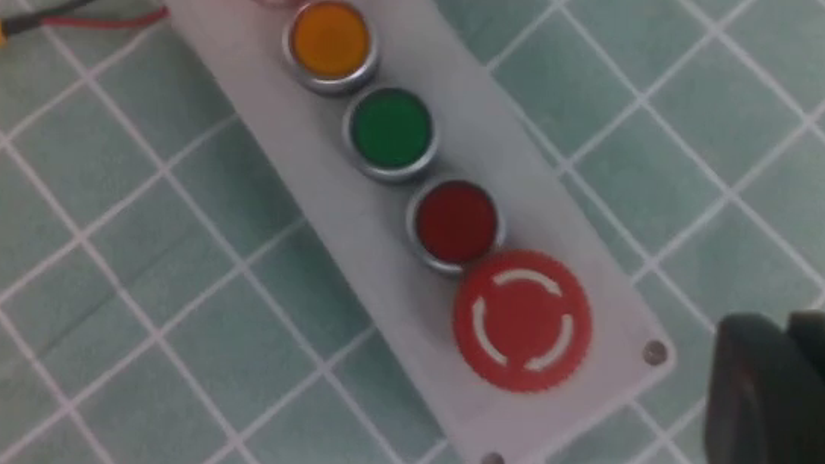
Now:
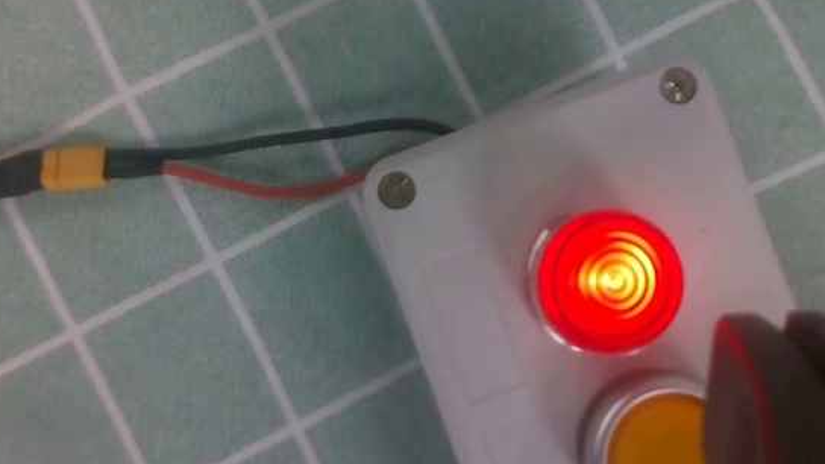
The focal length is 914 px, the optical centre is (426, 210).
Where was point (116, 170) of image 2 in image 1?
[10, 29]
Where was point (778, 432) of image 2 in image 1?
on the gripper
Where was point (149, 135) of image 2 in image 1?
[29, 8]
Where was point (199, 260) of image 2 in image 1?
[77, 78]
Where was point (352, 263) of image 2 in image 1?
[178, 59]
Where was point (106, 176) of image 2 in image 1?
[5, 34]
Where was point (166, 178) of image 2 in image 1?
[44, 29]
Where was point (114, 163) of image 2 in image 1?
[8, 25]
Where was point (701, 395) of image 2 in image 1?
[340, 3]
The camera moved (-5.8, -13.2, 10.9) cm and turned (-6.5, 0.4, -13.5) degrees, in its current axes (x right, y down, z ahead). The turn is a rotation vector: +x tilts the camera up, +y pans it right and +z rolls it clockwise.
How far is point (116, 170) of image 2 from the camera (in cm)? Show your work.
Same point in image 1: (10, 29)
Lens distortion: small
Without the rotation = (10, 29) rotated by (6.5, -0.4, 13.5) degrees = (56, -180)
Disparity in y = -180 − 170 = -350 px
Pixels from centre = -180 − 210 = -390 px
Depth = (focal length × move down − pixels from centre × move ahead) / disparity = (914 × (-13.2) − (-390) × 10.9) / (-350) = (-12064.8 − (-4251)) / (-350) = -7813.8 / (-350) = 22.3 cm
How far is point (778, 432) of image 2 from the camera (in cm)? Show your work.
Same point in image 1: it moves with the camera, so can't triangulate
Depth by eye ≈ 6.9 cm
